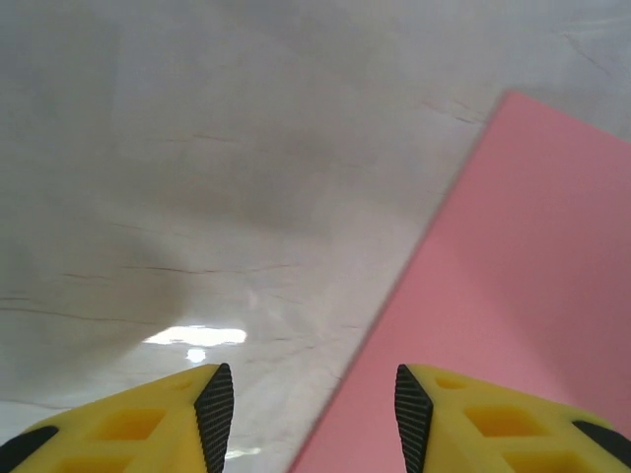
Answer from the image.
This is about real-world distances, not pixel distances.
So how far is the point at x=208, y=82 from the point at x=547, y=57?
139 mm
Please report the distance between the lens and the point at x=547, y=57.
152 mm
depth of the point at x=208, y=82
87 mm
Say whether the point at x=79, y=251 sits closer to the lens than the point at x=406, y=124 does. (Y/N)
Y
